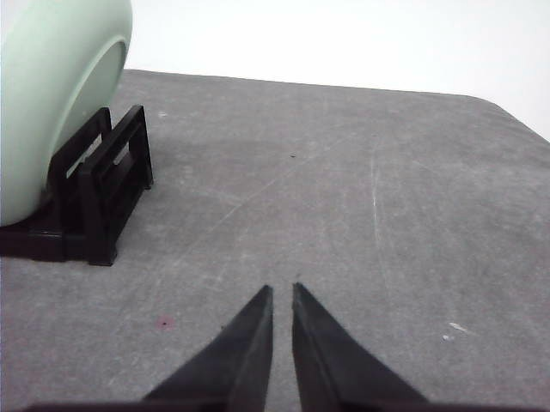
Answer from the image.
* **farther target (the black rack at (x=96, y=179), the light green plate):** black rack
